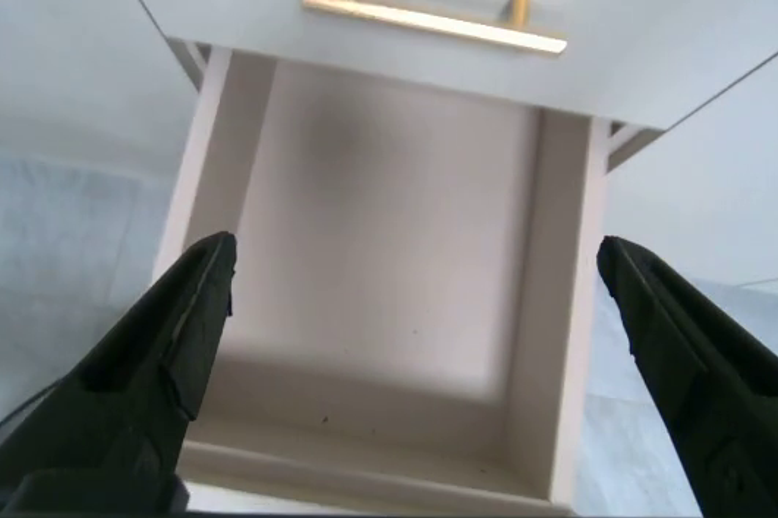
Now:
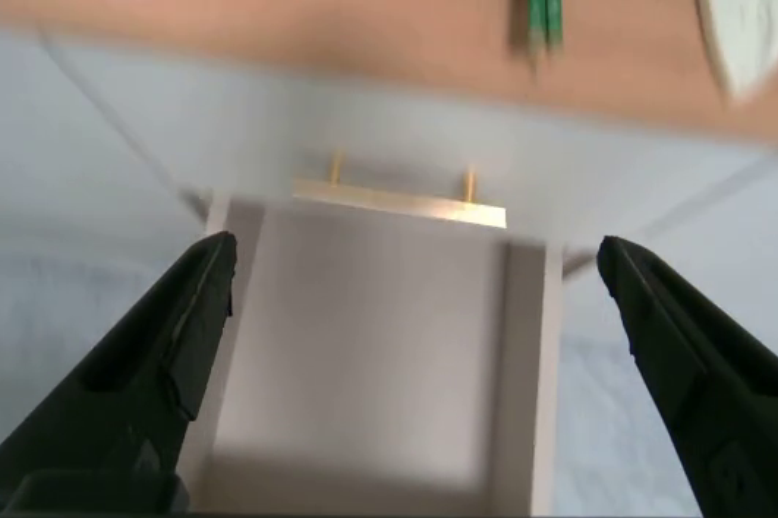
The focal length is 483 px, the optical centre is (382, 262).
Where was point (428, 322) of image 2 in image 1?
[449, 223]
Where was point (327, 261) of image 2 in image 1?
[340, 153]
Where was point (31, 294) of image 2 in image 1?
[26, 205]
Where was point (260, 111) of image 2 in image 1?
out of view
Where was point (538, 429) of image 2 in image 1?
[573, 326]
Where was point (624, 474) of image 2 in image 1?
[639, 407]
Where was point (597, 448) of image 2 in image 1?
[612, 380]
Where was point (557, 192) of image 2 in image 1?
[622, 32]
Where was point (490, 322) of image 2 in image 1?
[517, 225]
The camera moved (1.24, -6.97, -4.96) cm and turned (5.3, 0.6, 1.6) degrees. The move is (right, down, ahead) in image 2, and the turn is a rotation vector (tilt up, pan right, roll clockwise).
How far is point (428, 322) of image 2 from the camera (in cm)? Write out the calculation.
Same point in image 1: (449, 223)
Lens distortion: small
Without the rotation = (449, 223) rotated by (-5.3, -0.6, -1.6) degrees = (443, 266)
Disparity in y = 266 − 322 = -56 px
Pixels from centre = 266 − 262 = 4 px
Depth = (focal length × move down − pixels from centre × move ahead) ÷ disparity = (483 × (-6.97) − 4 × (-4.96)) ÷ (-56) = (-3366.51 − (-19.84)) ÷ (-56) = -3346.67 ÷ (-56) = 59.8 cm
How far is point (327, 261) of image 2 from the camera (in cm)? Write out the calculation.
Same point in image 1: (340, 153)
Lens distortion: small
Without the rotation = (340, 153) rotated by (-5.3, -0.6, -1.6) degrees = (333, 200)
Disparity in y = 200 − 261 = -61 px
Pixels from centre = 200 − 262 = -62 px
Depth = (focal length × move down − pixels from centre × move ahead) ÷ disparity = (483 × (-6.97) − (-62) × (-4.96)) ÷ (-61) = (-3366.51 − 307.52) ÷ (-61) = -3674.03 ÷ (-61) = 60.2 cm
